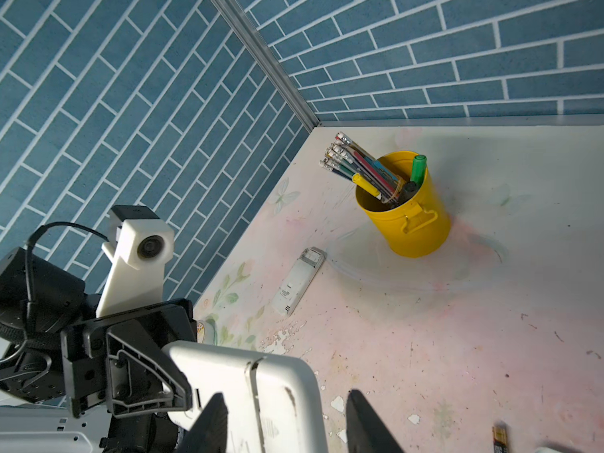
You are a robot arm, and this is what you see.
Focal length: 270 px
To bring the tool in line with the smaller white remote, nudge it right.
The axial distance from the jaws to the smaller white remote is 37.8 centimetres.
